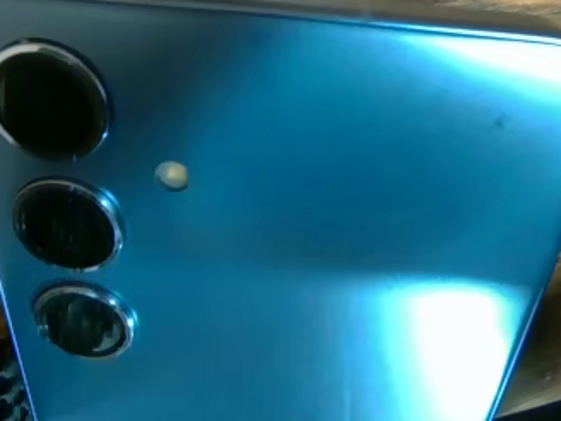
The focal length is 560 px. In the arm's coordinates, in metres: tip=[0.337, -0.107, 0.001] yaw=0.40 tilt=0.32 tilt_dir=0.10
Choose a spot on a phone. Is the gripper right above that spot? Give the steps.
Phone: pixel (281, 173)
Spot straight below the gripper: (293, 365)
Error right in the picture ≈ -0.003 m
Error up in the picture ≈ 0.040 m
Picture right, in the arm's axes = (cos(yaw), sin(yaw)) = (cos(0.40), sin(0.40)) = (0.921, 0.389)
Picture up, in the arm's axes = (-sin(yaw), cos(yaw)) = (-0.389, 0.921)
Move = error right × picture right + error up × picture up = -0.003 × (0.921, 0.389) + 0.040 × (-0.389, 0.921) = (-0.018, 0.036) m
New position = tip + move = (0.337, -0.107) + (-0.018, 0.036) = (0.319, -0.071) m
Distance to move = √((-0.018)² + 0.036²) = 0.040 m
Lined up (within 0.02 m)? 0.040 ≥ 0.02, so no
